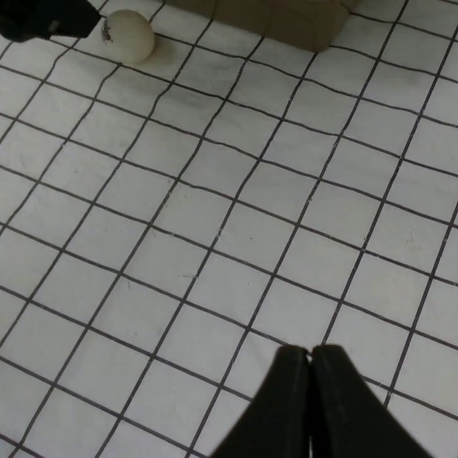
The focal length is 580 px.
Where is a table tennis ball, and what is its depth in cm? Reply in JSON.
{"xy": [126, 32], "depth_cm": 44.5}
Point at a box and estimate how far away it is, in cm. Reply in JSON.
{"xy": [301, 23], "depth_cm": 43.3}
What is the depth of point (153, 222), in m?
0.408
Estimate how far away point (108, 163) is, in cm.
43.1
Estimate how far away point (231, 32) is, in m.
0.480
